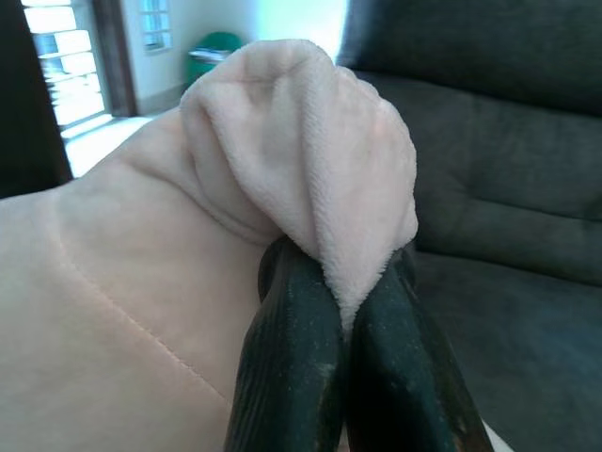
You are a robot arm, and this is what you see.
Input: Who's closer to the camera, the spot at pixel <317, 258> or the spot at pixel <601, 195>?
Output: the spot at pixel <317, 258>
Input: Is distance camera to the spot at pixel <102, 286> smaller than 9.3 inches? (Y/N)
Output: Y
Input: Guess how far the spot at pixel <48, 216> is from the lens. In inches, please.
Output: about 4.2 inches
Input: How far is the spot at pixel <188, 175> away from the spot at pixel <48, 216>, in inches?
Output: about 1.6 inches
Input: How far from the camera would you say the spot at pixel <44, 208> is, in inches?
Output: about 4.2 inches
